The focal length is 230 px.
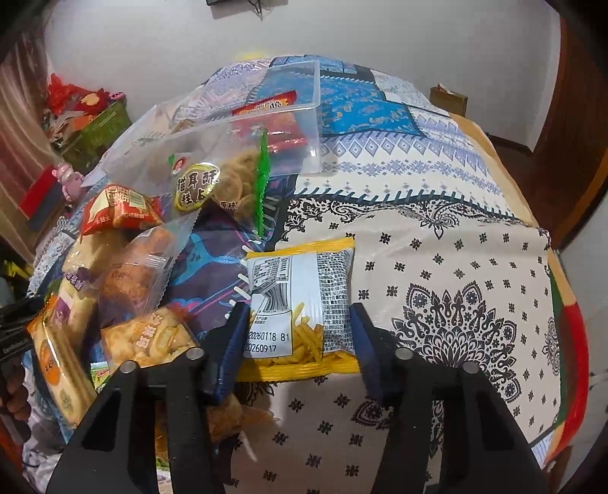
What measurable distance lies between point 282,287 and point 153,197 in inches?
8.83

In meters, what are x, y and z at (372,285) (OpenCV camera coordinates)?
(0.042, 0.019, 0.125)

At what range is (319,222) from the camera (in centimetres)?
16.1

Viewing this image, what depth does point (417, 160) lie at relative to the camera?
0.19 metres

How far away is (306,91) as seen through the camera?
304 millimetres

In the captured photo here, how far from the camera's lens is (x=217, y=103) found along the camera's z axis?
0.38 metres

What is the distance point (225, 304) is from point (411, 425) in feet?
0.39

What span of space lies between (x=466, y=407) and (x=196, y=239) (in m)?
0.19

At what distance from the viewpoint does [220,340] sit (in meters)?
0.08

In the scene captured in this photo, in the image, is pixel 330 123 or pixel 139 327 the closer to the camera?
pixel 139 327

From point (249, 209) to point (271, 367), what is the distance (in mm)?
106

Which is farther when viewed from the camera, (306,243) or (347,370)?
(306,243)

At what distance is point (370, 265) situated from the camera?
13.2 cm

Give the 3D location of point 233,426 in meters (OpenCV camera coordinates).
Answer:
(-0.027, 0.072, 0.075)

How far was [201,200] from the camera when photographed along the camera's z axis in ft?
0.48

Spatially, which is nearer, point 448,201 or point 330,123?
point 448,201

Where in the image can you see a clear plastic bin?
(265, 125)

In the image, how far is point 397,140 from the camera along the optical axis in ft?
0.70
